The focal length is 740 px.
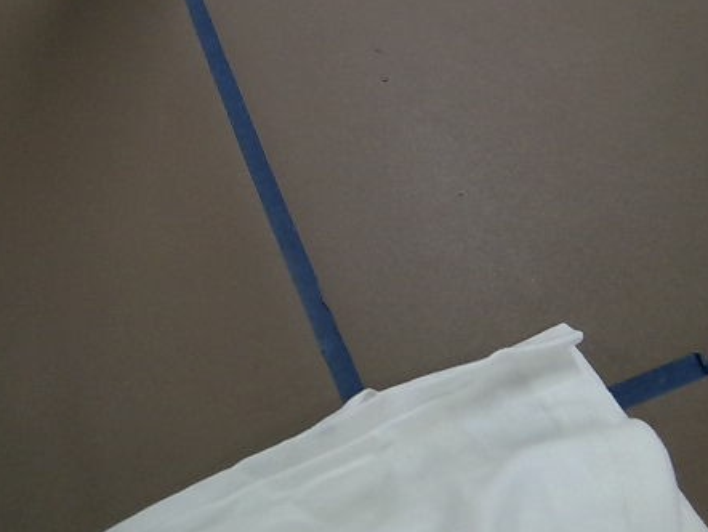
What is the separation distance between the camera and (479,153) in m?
0.34

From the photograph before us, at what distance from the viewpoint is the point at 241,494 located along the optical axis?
0.27m

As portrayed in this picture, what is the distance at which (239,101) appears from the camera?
37.2 centimetres

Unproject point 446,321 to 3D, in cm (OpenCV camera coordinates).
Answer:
(3.7, 2.2, 30.0)

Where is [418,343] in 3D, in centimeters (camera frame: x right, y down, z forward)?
(2.6, 3.1, 29.6)

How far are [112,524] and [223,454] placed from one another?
4.7 centimetres

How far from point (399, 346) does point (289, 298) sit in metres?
0.05

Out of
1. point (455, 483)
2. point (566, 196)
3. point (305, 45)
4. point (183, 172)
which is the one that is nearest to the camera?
point (455, 483)

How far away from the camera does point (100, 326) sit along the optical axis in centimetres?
31.6

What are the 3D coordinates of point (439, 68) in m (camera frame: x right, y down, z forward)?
(0.042, -0.098, 0.369)

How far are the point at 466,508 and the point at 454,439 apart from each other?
0.081 ft

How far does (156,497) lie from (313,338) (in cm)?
8.5

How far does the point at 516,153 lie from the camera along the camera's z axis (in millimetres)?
338

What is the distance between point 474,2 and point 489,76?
0.170 feet

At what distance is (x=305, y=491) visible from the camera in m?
0.27

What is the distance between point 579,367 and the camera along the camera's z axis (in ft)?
0.92

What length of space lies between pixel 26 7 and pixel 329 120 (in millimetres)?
206

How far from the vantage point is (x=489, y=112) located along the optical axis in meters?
0.35

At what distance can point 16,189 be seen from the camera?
359 mm

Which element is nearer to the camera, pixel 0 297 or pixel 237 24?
pixel 0 297

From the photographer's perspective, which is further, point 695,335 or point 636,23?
point 636,23

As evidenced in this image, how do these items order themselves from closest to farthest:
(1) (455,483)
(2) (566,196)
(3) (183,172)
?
(1) (455,483), (2) (566,196), (3) (183,172)
